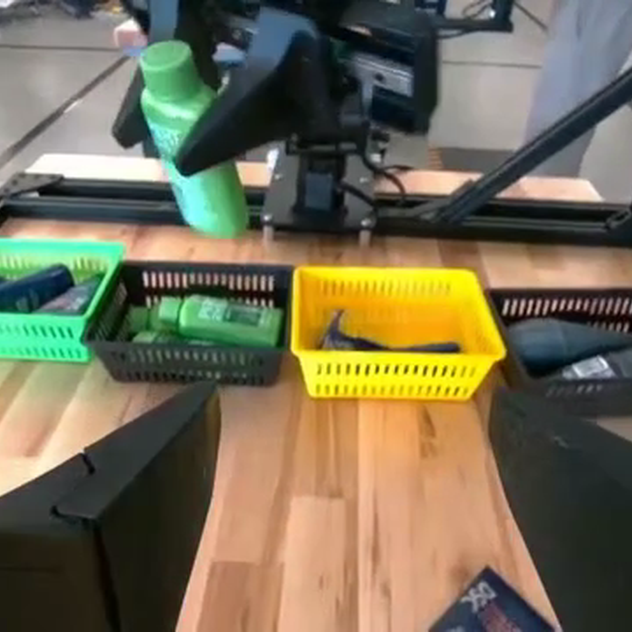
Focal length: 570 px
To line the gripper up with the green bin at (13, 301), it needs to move 251 mm left.
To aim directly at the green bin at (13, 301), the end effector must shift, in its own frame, down.
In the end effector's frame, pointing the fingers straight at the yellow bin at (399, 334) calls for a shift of 72 mm right and 130 mm down.
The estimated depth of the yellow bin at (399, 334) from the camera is 510 mm.
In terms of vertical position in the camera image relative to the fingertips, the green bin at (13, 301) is further up.
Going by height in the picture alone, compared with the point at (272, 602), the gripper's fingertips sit higher.
